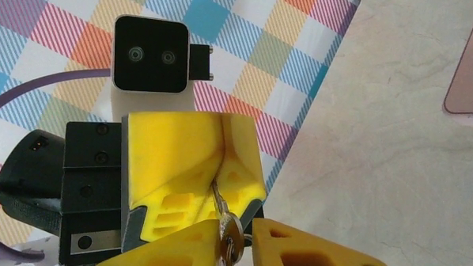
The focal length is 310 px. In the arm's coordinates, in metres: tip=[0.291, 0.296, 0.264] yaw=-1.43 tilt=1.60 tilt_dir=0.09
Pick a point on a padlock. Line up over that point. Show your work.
Padlock: pixel (231, 238)
Where the gripper would land: below the picture
Error right in the picture ≈ 0.002 m
Error up in the picture ≈ -0.003 m
Picture right, in the arm's axes = (cos(yaw), sin(yaw)) = (cos(-1.43), sin(-1.43)) = (0.140, -0.990)
Picture up, in the arm's axes = (-sin(yaw), cos(yaw)) = (0.990, 0.140)
Move = error right × picture right + error up × picture up = 0.002 × (0.140, -0.990) + (-0.003) × (0.990, 0.140) = (-0.003, -0.002) m
New position = tip + move = (0.291, 0.296) + (-0.003, -0.002) = (0.288, 0.294) m
Distance to move = √((-0.003)² + (-0.002)²) = 0.004 m
Lined up before moving (within 0.02 m)? 0.004 < 0.02, so yes
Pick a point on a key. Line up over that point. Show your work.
Key: pixel (217, 197)
Where the gripper would land: below the picture
Error right in the picture ≈ 0.003 m
Error up in the picture ≈ 0.011 m
Picture right, in the arm's axes = (cos(yaw), sin(yaw)) = (cos(-1.43), sin(-1.43)) = (0.140, -0.990)
Picture up, in the arm's axes = (-sin(yaw), cos(yaw)) = (0.990, 0.140)
Move = error right × picture right + error up × picture up = 0.003 × (0.140, -0.990) + 0.011 × (0.990, 0.140) = (0.011, -0.001) m
New position = tip + move = (0.291, 0.296) + (0.011, -0.001) = (0.302, 0.295) m
Distance to move = √(0.011² + (-0.001)²) = 0.011 m
Lined up before moving (within 0.02 m)? 0.011 < 0.02, so yes
